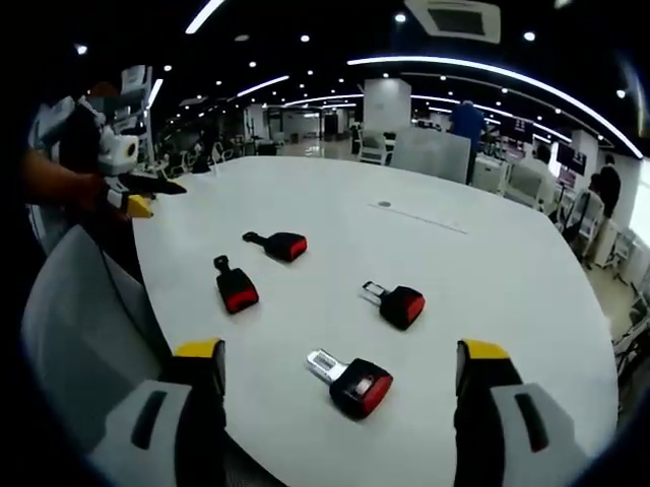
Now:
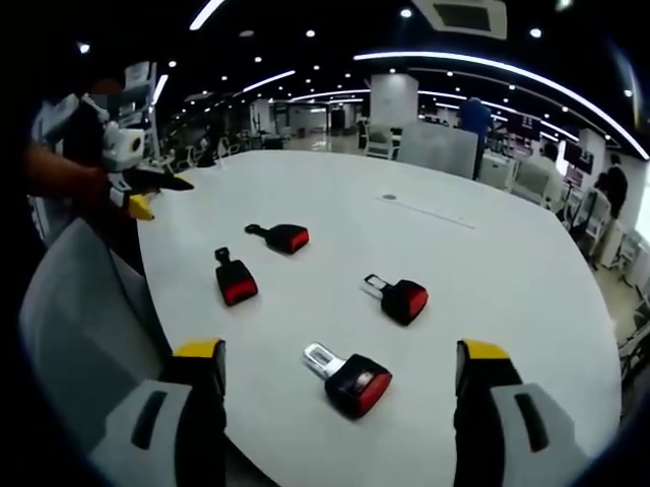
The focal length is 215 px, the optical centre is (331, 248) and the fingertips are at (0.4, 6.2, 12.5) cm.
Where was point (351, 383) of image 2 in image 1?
[354, 387]
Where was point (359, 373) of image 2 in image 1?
[361, 377]
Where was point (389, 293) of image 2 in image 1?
[387, 299]
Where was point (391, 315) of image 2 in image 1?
[389, 319]
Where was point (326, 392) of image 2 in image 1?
[330, 395]
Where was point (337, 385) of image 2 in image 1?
[341, 388]
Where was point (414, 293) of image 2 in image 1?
[412, 299]
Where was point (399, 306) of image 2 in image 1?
[397, 312]
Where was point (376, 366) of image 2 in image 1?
[377, 370]
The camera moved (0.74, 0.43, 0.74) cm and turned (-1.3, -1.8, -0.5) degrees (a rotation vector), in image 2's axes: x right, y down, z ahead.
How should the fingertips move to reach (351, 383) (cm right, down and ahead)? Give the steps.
In image 1: (354, 387)
Lens distortion: too large to triangulate
Estimated depth: about 15.5 cm
Right of the camera: about 1.7 cm
Down from the camera: about 11.5 cm
Offset = (right, down, depth) - fingertips = (1.7, 11.5, 15.5) - (0.4, 6.2, 12.5) = (1.3, 5.3, 3.0) cm
Would closing now pinch that exact spot? no
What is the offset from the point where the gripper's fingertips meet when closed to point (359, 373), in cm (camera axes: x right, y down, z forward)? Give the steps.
In image 1: (361, 377)
Lens distortion: too large to triangulate
Estimated depth: about 16.3 cm
Right of the camera: about 2.4 cm
Down from the camera: about 11.0 cm
Offset = (right, down, depth) - fingertips = (2.4, 11.0, 16.3) - (0.4, 6.2, 12.5) = (2.0, 4.8, 3.8) cm
Would closing now pinch that exact spot? no
